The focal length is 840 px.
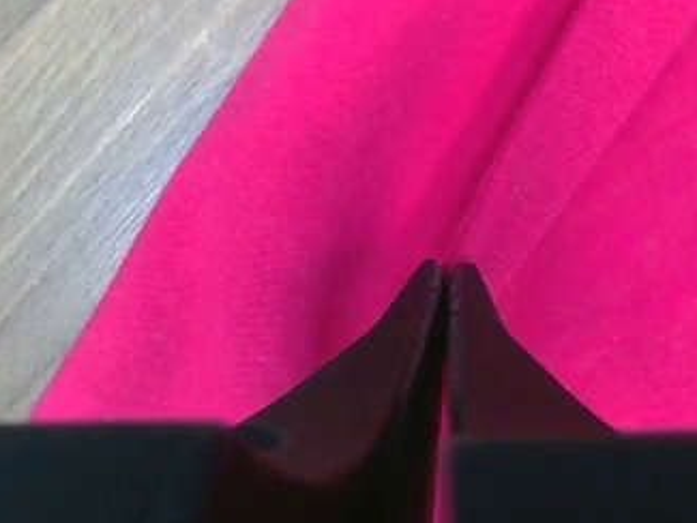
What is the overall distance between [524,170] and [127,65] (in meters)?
0.077

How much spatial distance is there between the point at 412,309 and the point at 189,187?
6.2cm

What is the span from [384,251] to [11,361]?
8.3cm

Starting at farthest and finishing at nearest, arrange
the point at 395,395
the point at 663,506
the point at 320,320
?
the point at 320,320
the point at 395,395
the point at 663,506

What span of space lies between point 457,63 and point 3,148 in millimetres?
90

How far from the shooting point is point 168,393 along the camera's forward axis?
0.580 ft

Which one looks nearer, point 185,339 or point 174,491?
point 174,491

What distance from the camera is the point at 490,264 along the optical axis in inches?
6.29

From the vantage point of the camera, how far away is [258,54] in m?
0.154

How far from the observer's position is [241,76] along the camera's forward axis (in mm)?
157

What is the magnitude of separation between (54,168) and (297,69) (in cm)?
5.4

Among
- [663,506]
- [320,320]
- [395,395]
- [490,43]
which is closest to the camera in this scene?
[663,506]

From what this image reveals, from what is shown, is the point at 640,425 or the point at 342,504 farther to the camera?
the point at 640,425

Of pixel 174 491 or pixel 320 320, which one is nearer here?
pixel 174 491

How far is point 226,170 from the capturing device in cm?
15.9

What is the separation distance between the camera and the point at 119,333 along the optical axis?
0.176m

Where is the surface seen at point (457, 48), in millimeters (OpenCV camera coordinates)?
(19, -38, 145)

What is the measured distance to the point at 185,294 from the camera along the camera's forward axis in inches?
6.63

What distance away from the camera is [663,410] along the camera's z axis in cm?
16.8

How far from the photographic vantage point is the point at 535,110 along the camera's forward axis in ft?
0.482

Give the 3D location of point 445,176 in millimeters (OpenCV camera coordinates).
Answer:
(18, -16, 156)

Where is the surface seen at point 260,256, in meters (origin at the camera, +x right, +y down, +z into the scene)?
(-0.016, -0.001, 0.161)

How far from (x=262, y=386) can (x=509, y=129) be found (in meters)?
0.069
